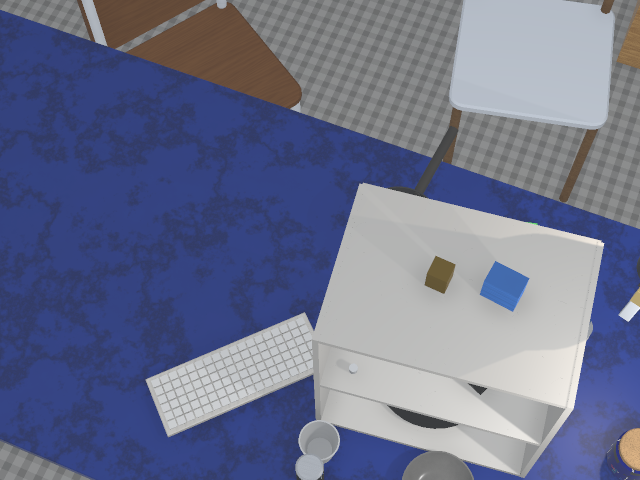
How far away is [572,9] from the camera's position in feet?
9.924

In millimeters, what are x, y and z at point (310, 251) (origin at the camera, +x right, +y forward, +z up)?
(-21, 2272, -25)

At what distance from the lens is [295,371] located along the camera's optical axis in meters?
2.135

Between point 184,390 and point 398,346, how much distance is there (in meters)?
0.614

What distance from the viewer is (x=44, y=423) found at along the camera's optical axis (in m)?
2.110

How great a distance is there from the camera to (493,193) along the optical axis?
7.646 ft

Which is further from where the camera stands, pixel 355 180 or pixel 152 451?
pixel 355 180

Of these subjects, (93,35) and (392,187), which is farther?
(93,35)

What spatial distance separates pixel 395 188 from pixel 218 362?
52.7 centimetres

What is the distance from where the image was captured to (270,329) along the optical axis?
2179 millimetres

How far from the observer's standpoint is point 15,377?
2154 millimetres

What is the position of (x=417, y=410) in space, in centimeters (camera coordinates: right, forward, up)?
(17.5, 186.8, -30.6)

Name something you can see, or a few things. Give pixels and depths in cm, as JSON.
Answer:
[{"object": "keyboard", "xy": [233, 375], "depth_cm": 213.2}]

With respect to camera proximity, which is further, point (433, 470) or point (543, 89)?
point (543, 89)

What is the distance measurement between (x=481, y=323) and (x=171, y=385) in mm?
728

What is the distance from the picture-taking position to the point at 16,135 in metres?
2.411

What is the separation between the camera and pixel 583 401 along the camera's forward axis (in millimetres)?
2118

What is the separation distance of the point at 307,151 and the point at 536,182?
1162 millimetres
